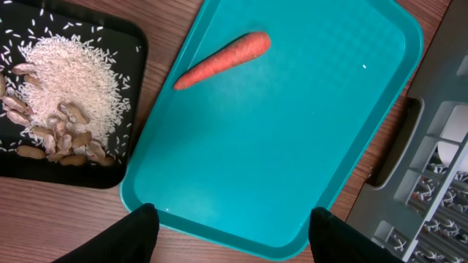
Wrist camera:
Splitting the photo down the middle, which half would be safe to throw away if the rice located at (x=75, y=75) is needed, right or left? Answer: right
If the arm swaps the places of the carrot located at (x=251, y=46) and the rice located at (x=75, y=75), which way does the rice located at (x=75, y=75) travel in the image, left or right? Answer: right
